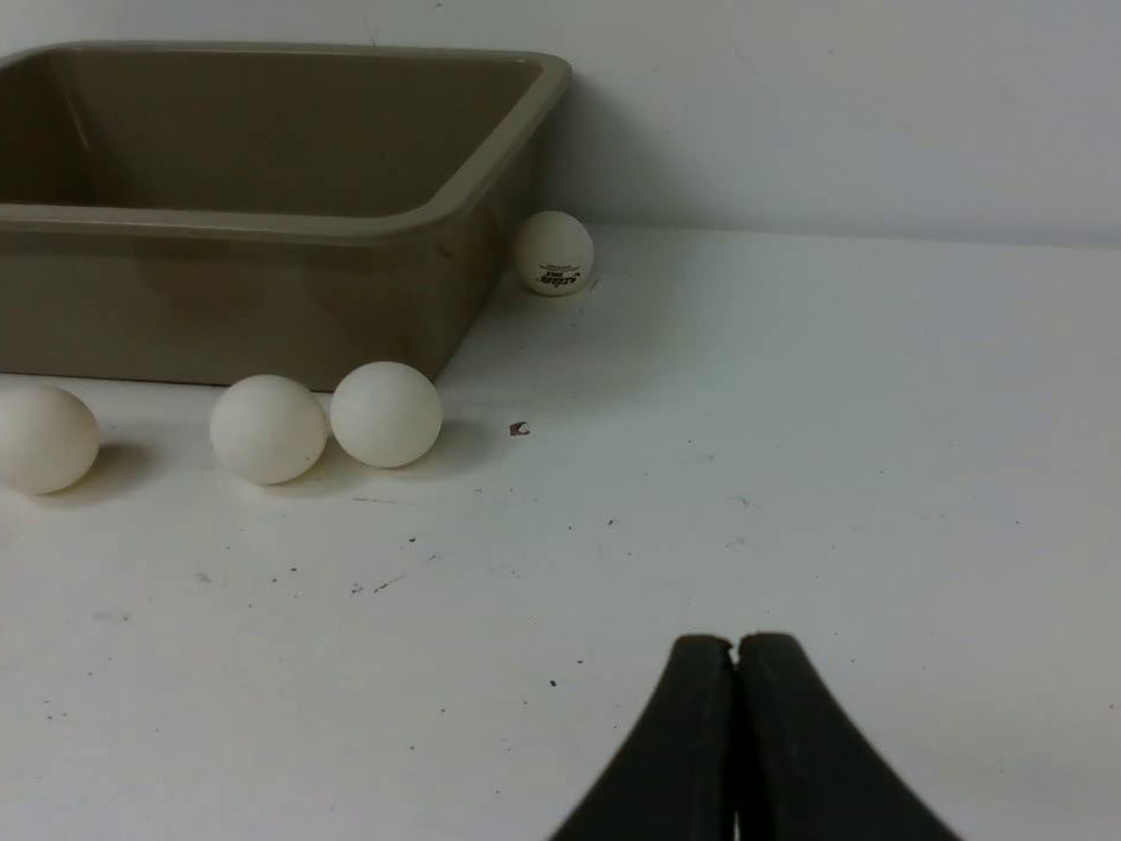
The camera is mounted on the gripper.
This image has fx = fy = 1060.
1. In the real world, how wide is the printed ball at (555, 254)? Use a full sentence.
The real width of the printed ball at (555, 254) is roughly 4.0 centimetres.
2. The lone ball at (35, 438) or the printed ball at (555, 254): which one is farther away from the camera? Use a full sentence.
Seen from the camera, of the lone ball at (35, 438) and the printed ball at (555, 254) the further one is the printed ball.
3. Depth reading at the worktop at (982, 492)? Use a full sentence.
Looking through the camera, the worktop at (982, 492) is about 39.2 centimetres away.
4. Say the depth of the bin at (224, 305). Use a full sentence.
The bin at (224, 305) has a depth from the camera of 42.0 centimetres.
